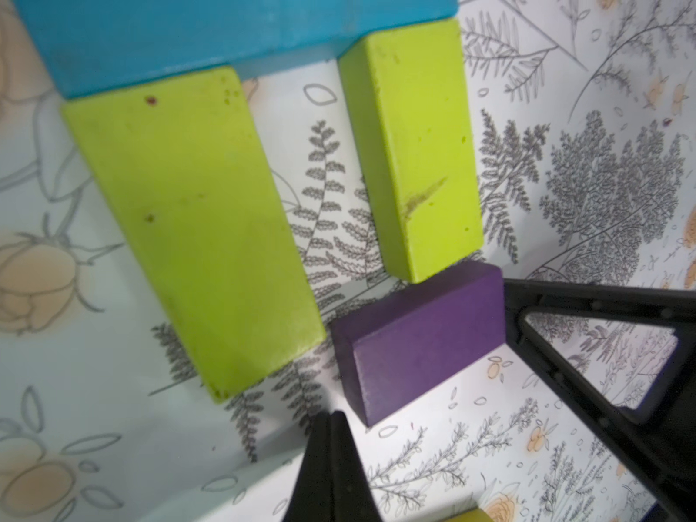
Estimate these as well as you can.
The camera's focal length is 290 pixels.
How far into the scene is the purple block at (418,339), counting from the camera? About 9.0 cm.
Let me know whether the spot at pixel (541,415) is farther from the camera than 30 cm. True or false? False.
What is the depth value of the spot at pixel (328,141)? About 8.1 cm.
